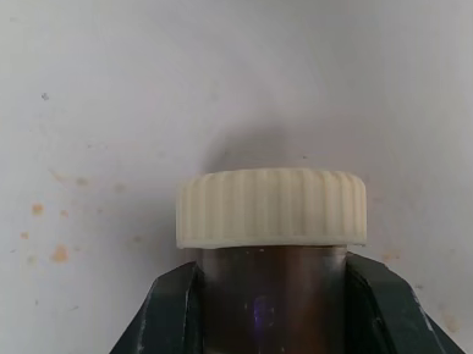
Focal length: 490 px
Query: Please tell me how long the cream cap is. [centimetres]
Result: ~3.4 cm
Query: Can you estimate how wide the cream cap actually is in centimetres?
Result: ~1.3 cm
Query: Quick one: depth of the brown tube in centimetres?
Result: ~7.8 cm
